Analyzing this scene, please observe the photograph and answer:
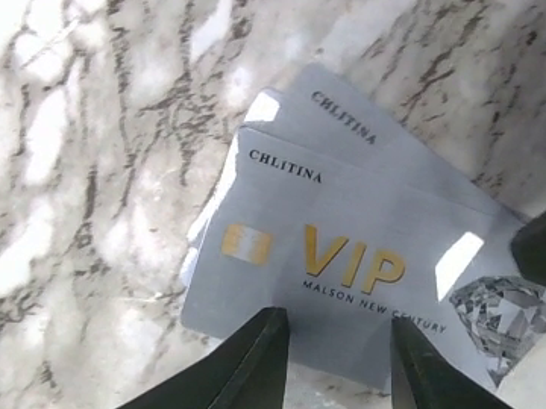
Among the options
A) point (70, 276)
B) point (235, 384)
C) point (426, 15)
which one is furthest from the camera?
point (70, 276)

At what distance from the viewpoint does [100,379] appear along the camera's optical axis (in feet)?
0.539

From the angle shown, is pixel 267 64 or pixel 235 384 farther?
pixel 267 64

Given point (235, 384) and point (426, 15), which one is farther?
point (426, 15)

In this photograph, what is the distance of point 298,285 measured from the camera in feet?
0.497

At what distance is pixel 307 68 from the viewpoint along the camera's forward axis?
0.139 meters

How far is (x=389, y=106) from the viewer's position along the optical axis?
0.141 m

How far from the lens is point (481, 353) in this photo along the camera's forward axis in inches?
5.90

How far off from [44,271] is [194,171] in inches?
1.87

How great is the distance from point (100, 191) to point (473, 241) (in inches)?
3.67

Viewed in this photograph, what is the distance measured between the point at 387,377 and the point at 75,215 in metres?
0.090

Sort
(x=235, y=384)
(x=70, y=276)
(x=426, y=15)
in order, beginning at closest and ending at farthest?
(x=235, y=384), (x=426, y=15), (x=70, y=276)

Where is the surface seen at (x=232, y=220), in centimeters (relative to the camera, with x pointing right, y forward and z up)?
(-1.0, 15.0, -0.4)

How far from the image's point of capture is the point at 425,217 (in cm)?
14.5

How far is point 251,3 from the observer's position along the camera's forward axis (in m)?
0.140

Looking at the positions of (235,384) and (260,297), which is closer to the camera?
(235,384)

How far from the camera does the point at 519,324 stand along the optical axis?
5.79 inches

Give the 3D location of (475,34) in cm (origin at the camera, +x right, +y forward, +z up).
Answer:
(4.6, 13.5, 3.9)

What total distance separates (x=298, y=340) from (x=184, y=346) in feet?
0.099

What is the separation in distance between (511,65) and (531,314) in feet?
0.207

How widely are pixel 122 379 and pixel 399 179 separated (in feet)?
0.300

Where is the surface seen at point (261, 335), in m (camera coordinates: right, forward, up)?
(-0.002, 0.122, -0.027)

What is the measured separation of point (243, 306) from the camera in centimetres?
15.5
